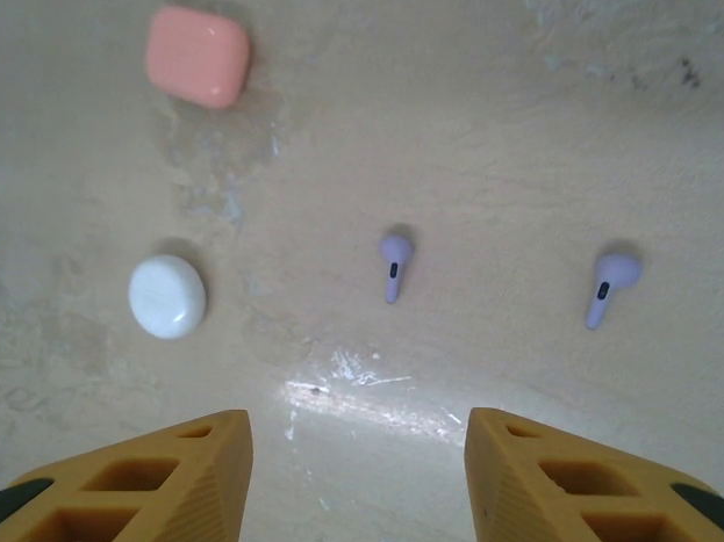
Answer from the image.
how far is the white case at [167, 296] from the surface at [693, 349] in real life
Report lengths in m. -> 0.258 m
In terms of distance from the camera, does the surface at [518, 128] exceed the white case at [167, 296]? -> no
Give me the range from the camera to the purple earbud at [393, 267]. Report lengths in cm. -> 21.1 cm
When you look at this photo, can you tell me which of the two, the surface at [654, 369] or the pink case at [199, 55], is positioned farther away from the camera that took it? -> the pink case at [199, 55]
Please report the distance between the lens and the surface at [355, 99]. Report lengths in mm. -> 221 mm
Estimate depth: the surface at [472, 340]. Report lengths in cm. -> 21.6 cm
